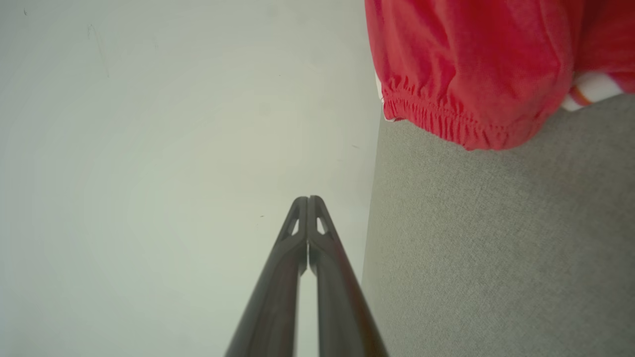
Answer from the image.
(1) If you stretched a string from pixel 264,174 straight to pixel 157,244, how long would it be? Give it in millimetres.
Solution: 358
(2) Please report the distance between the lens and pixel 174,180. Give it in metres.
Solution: 0.575
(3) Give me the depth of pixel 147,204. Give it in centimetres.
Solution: 59.4
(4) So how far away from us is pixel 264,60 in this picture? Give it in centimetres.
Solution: 47.6
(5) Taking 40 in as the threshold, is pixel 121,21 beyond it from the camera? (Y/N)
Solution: N.
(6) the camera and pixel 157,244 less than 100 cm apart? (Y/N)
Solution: Y.
